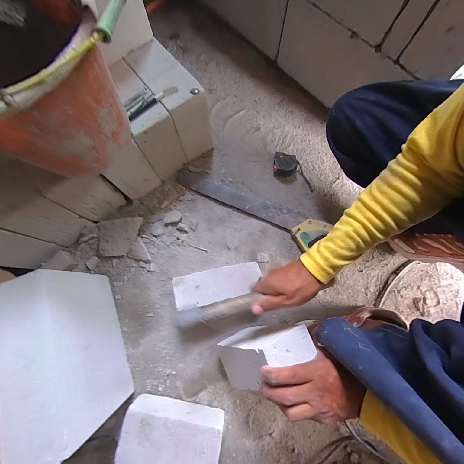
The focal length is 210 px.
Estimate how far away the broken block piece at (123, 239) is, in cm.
57.5
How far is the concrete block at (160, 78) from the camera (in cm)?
59.4
